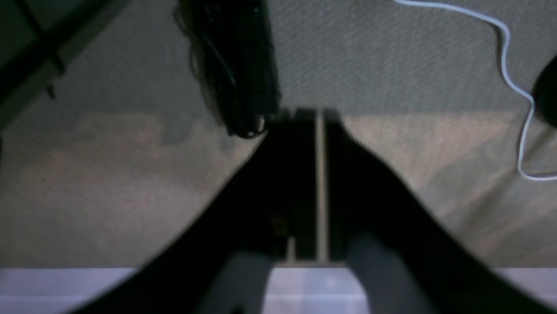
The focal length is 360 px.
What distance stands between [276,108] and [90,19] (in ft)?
1.49

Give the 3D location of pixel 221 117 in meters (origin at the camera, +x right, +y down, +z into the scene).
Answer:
(-0.109, -0.076, 0.724)

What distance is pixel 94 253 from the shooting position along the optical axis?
41.83 inches

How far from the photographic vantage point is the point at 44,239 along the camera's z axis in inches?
40.41

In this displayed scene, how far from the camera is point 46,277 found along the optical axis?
1.13 m

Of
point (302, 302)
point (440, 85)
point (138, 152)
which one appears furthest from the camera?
point (302, 302)

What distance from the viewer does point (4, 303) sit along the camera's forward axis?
1100 mm

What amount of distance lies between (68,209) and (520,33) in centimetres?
104.3

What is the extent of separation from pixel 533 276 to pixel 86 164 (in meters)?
1.27

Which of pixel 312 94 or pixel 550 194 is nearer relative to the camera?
pixel 312 94

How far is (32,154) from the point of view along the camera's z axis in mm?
820

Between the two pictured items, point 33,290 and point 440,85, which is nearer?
point 440,85

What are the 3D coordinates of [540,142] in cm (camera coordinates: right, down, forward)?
(56.0, -3.2, 70.9)

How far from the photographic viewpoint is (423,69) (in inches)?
24.36

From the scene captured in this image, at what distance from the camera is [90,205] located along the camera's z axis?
92.1 centimetres

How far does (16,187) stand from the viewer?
2.935ft

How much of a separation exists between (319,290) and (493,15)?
841 mm

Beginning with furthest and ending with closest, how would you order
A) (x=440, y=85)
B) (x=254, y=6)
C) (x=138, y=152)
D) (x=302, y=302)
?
1. (x=302, y=302)
2. (x=138, y=152)
3. (x=440, y=85)
4. (x=254, y=6)

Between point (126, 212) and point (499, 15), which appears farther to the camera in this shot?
point (126, 212)

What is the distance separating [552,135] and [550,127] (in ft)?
0.09

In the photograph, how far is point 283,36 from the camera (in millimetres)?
598

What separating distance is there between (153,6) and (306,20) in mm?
240

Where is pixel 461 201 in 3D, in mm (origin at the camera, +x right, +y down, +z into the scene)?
(452, 111, 841)
